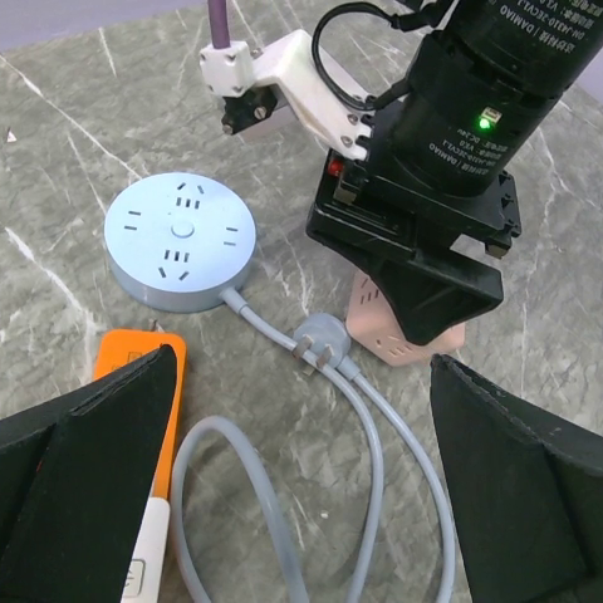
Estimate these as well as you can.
<question>In pixel coordinates where y counts downward from the top row, which of the orange block at (123, 346) or the round blue power strip has the larger y value?</question>
<answer>the orange block</answer>
<question>Someone sharing the camera's viewpoint is told to glance toward the round blue power strip. With 12 o'clock straight ahead, should they glance nearer 3 o'clock or 9 o'clock?</question>
<answer>9 o'clock</answer>
